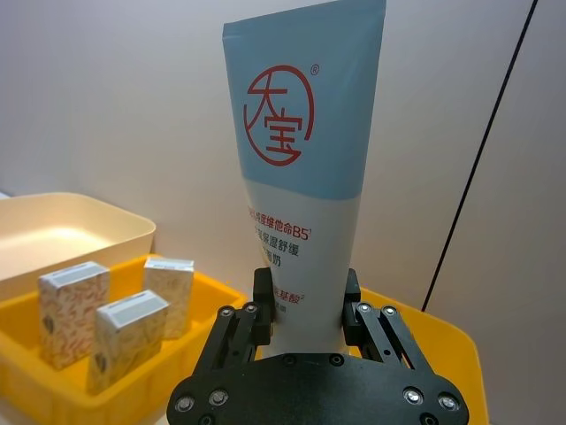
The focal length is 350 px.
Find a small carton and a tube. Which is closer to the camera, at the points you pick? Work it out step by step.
Small carton: pixel (73, 291), depth ~ 35.9 cm
Tube: pixel (302, 65), depth ~ 11.5 cm
Comparison: 11.5 < 35.9
Closer: tube
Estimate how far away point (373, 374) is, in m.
0.11
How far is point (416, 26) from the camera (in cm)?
41.2
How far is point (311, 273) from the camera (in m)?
0.14
